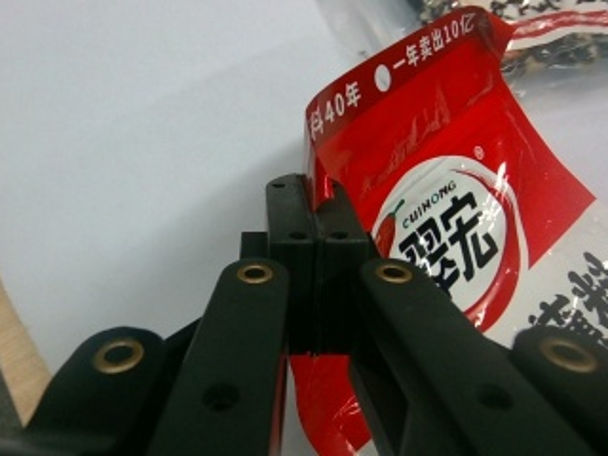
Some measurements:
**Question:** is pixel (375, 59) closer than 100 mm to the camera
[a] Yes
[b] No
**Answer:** [b]

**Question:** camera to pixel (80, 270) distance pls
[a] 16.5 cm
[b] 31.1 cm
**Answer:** [a]

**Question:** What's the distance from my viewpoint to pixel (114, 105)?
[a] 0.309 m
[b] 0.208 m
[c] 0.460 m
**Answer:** [b]

